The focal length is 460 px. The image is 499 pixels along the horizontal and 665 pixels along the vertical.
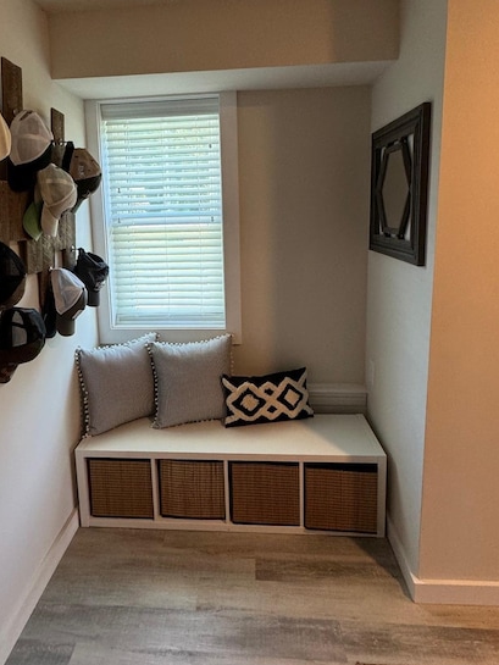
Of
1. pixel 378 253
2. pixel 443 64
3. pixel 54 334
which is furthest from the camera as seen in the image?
pixel 378 253

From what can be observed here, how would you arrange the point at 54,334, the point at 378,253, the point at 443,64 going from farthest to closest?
1. the point at 378,253
2. the point at 54,334
3. the point at 443,64

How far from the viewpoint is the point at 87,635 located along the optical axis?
1.87 metres

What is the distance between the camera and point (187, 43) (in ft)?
6.09

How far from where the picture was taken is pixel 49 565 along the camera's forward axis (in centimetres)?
209

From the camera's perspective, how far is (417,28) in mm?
1675

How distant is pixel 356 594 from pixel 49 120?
2395mm

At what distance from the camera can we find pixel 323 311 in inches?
104

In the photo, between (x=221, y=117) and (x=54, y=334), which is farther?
(x=221, y=117)

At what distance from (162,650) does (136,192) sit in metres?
2.06

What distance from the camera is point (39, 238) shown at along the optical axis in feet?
5.64

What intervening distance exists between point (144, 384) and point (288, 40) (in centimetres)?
181

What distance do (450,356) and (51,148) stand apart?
1660mm

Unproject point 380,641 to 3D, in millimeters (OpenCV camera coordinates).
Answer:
(456, 1092, 1914)

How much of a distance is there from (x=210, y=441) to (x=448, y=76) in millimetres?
1858

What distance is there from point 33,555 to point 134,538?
528 millimetres

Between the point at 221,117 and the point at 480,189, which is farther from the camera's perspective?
the point at 221,117

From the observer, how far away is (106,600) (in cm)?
201

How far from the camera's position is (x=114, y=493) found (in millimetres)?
2382

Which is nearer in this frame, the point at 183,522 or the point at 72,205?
the point at 72,205

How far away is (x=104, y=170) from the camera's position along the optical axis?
2.44 m

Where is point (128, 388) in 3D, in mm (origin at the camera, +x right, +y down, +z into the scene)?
(-646, 278, 2454)

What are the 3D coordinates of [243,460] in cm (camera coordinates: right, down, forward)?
(-4, 59, 232)
